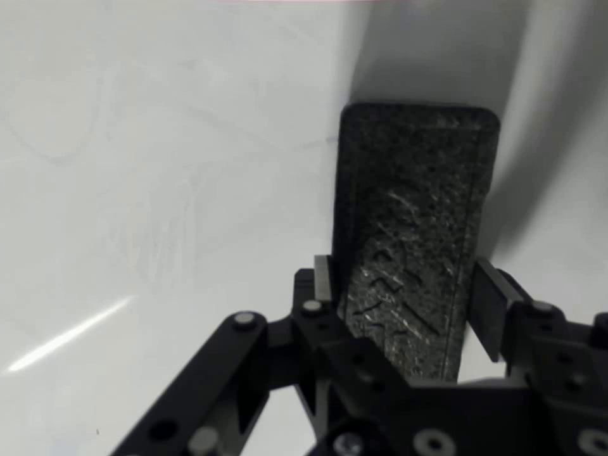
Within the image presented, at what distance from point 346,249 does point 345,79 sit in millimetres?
65

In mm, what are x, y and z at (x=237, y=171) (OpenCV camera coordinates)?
(-28, -24, 184)

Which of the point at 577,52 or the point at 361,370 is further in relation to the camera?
the point at 577,52

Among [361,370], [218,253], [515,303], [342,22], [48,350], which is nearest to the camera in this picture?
[361,370]

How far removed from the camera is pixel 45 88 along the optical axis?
0.20 m

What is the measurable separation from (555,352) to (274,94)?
0.13 m

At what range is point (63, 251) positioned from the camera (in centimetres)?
21.8

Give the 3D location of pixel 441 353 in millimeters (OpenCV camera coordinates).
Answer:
(50, 46, 156)

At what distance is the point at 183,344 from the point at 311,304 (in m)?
0.11

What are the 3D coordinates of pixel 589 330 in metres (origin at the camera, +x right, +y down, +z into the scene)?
(0.078, 0.028, 0.118)

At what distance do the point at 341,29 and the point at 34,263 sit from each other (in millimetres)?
189

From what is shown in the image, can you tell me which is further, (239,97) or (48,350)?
(48,350)

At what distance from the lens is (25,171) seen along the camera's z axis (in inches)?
8.41

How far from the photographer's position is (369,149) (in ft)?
0.47

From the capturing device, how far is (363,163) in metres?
0.14

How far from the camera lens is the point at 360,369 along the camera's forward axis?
0.304 feet

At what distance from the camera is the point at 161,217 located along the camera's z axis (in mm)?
199

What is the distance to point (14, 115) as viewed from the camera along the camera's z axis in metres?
0.21

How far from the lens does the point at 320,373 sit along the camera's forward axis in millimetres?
102

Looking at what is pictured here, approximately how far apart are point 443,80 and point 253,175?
0.08m

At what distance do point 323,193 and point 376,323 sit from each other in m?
0.06

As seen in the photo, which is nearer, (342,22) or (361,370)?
(361,370)

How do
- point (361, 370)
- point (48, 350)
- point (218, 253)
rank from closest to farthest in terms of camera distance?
point (361, 370)
point (218, 253)
point (48, 350)
